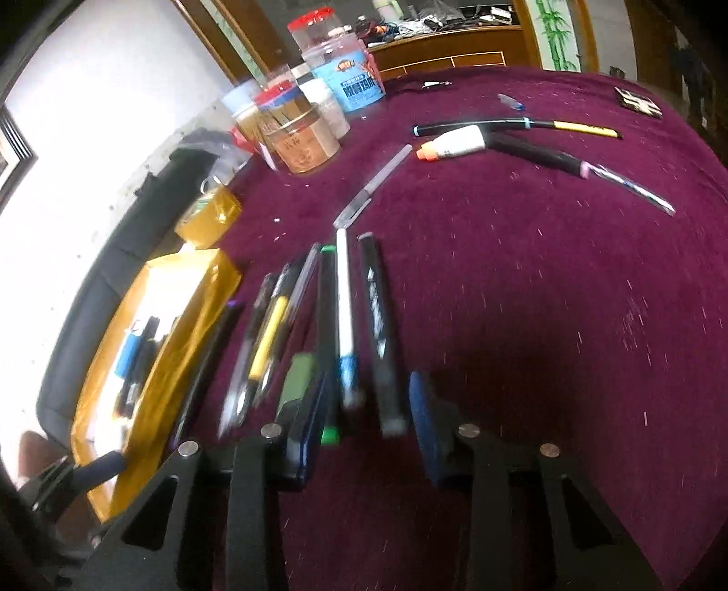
(1) At which pixel can you see a white pen, and how far away, in cm?
Solution: (x=345, y=318), 18.4 cm
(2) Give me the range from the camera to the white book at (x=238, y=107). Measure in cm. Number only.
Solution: Not in frame.
